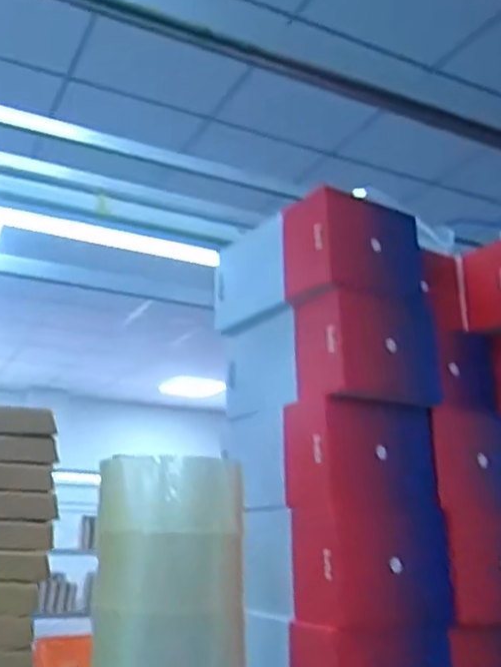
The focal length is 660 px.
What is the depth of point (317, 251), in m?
0.615
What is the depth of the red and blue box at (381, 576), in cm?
52.9
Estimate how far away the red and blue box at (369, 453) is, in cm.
56.1
